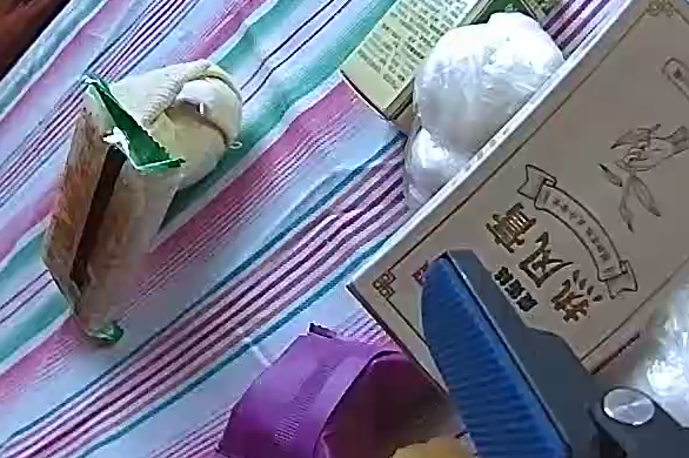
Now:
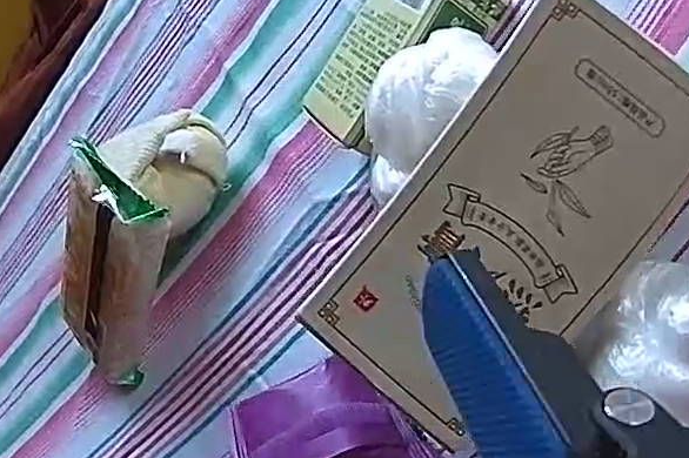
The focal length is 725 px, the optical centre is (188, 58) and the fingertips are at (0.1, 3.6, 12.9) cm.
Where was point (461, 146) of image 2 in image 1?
[544, 127]
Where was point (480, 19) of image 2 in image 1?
[531, 9]
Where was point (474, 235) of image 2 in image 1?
[545, 220]
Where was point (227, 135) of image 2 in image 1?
[243, 92]
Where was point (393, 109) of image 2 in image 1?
[449, 85]
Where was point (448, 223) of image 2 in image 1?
[521, 205]
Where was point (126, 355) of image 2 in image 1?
[109, 308]
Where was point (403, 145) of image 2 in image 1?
[453, 122]
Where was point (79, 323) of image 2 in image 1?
[63, 269]
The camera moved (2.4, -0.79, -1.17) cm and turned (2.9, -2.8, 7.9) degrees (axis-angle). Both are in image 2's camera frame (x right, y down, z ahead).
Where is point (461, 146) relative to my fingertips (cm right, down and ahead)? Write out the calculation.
Same point in image 1: (544, 127)
Lens distortion: too large to triangulate
Depth ≈ 14.1 cm
Right of the camera ≈ 5.6 cm
Down from the camera ≈ 1.8 cm
Offset = (right, down, depth) - fingertips = (5.6, 1.8, 14.1) - (0.1, 3.6, 12.9) = (5.5, -1.8, 1.2) cm
Between the fingers? no
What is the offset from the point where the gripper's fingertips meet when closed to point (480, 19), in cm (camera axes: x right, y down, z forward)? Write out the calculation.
Same point in image 1: (531, 9)
Lens distortion: too large to triangulate
Depth ≈ 21.9 cm
Right of the camera ≈ 9.3 cm
Down from the camera ≈ -1.3 cm
Offset = (right, down, depth) - fingertips = (9.3, -1.3, 21.9) - (0.1, 3.6, 12.9) = (9.2, -4.9, 9.0) cm
Between the fingers? no
